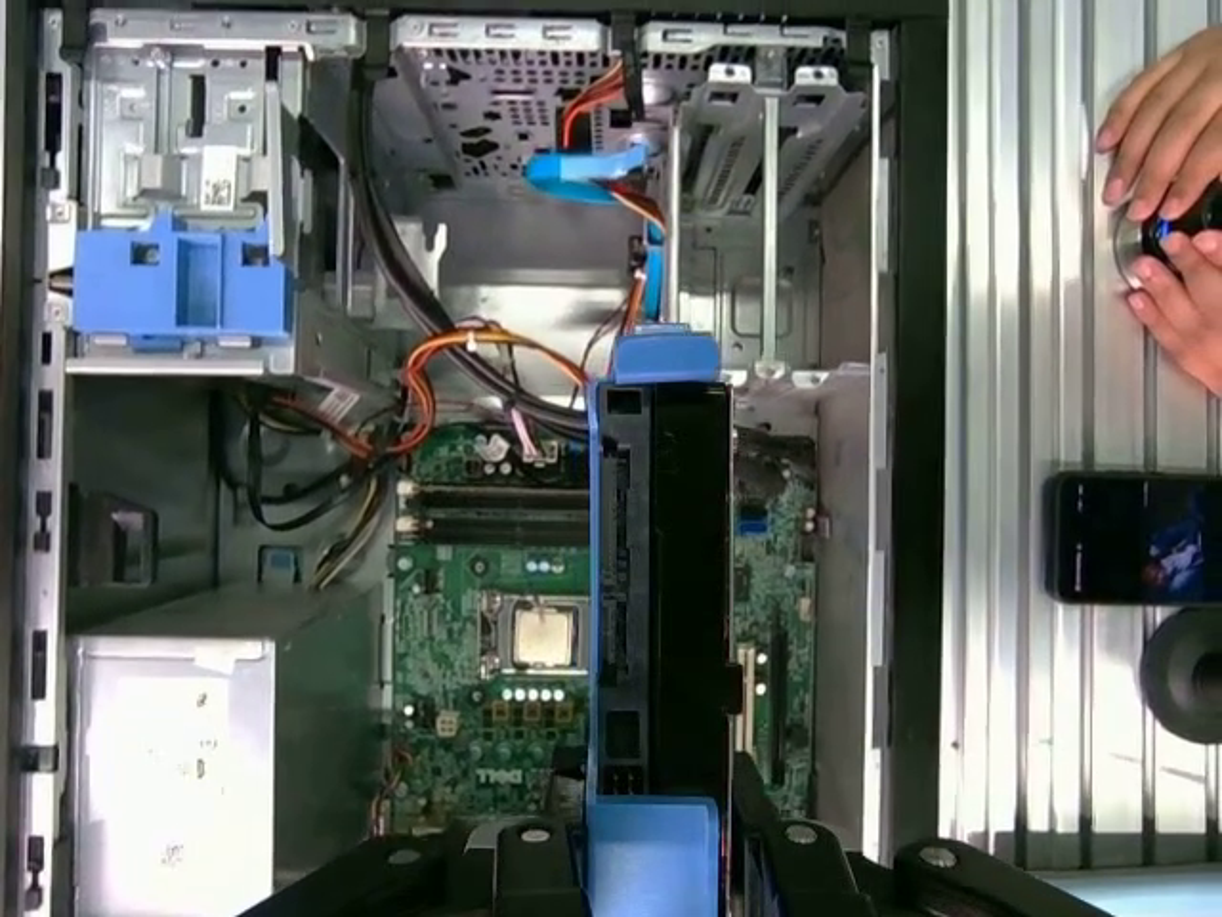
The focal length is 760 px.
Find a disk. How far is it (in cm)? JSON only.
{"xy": [661, 574], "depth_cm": 12.8}
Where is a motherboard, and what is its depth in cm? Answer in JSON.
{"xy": [497, 629], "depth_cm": 43.2}
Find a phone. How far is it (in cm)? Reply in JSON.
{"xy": [1135, 537], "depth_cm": 44.6}
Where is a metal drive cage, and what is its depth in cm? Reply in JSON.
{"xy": [766, 211], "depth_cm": 30.4}
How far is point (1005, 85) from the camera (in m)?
0.465
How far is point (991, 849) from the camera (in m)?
0.462
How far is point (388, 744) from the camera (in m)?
0.437
